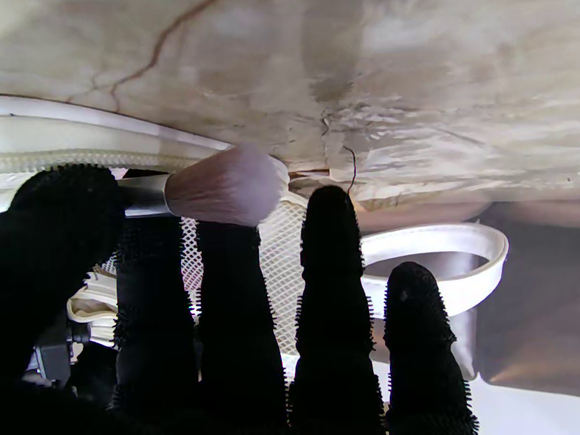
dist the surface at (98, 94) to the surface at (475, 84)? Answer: 7.6 centimetres
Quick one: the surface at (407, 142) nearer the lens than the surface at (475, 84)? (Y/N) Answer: N
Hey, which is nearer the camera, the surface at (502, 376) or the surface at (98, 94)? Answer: The surface at (98, 94)
